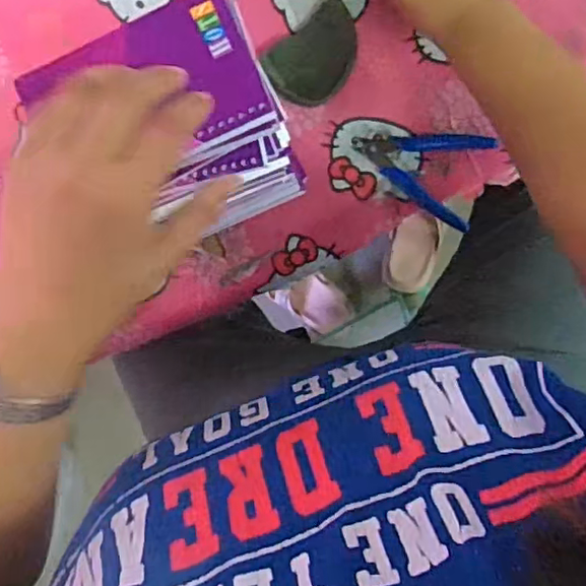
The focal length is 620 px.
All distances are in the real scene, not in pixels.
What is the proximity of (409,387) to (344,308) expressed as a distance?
0.978 m

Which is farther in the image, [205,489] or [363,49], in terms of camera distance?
[363,49]

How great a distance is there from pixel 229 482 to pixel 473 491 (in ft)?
0.373

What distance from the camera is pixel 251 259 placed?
22.37 inches

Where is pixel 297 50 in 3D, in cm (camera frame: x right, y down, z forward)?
(0.4, -21.1, 55.2)

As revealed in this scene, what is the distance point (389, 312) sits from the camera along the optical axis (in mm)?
1063

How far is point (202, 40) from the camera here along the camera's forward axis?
360mm

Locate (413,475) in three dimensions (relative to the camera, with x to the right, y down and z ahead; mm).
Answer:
(52, 78, 263)

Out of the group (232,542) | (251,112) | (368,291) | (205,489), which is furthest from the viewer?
(368,291)

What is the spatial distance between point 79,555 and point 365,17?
0.482m

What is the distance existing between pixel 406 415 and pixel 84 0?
0.502 m

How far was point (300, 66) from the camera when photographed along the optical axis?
1.817 ft

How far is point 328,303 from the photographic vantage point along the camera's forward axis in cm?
125.3

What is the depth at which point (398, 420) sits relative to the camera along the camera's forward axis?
28.7 cm

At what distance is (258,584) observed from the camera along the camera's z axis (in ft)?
0.811

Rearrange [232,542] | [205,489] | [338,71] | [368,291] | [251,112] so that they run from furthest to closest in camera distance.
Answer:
[368,291] → [338,71] → [251,112] → [205,489] → [232,542]

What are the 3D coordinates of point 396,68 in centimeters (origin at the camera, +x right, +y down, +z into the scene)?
(9.3, -20.0, 56.3)

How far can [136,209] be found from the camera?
28.6 centimetres

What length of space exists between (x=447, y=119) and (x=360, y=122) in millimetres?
77

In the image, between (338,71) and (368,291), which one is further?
(368,291)

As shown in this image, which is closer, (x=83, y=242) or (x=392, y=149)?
(x=83, y=242)

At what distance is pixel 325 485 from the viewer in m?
0.276

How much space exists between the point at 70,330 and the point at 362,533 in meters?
0.163
